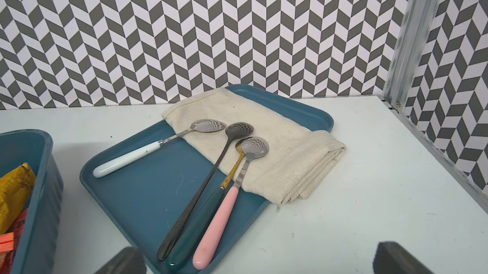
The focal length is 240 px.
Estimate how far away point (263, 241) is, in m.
0.242
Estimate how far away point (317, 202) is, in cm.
27.7
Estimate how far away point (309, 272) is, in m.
0.219
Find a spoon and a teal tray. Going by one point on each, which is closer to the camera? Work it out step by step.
Spoon: at (205, 126), depth ≈ 38.7 cm
Teal tray: at (145, 193), depth ≈ 29.2 cm
Compare the depths: 29.2 < 38.7
Closer: teal tray
